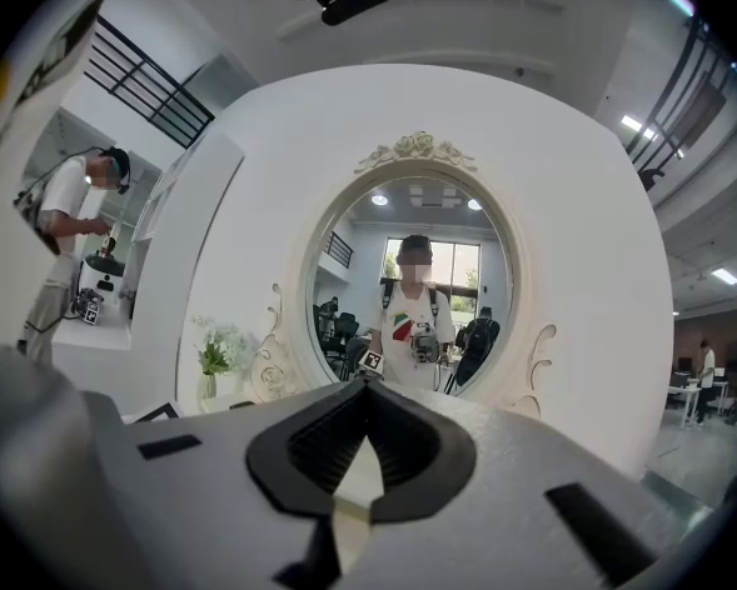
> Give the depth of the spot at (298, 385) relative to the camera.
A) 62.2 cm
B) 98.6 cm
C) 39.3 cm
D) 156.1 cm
C
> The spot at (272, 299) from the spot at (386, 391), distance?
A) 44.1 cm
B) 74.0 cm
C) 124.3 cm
A
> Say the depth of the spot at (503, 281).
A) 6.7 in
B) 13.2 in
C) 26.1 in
B
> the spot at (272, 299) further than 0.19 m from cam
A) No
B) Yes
B
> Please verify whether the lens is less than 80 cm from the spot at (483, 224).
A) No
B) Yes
B
